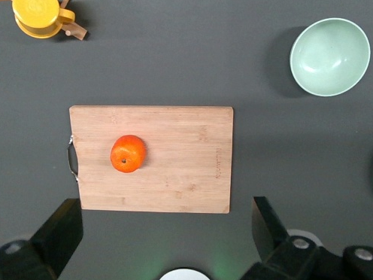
Q: Hey, how wide's the orange @ (128, 153)? (Unit: inches) Round it. Spell it out.
A: Three inches.
Q: depth of the board @ (169, 171)
(Unit: inches) Round it. Spell it out.
A: Twenty-four inches.
Q: If I'm looking through this camera, how far away is the orange @ (128, 153)? (Unit: inches) Round it. Spell it out.
A: Twenty-two inches.
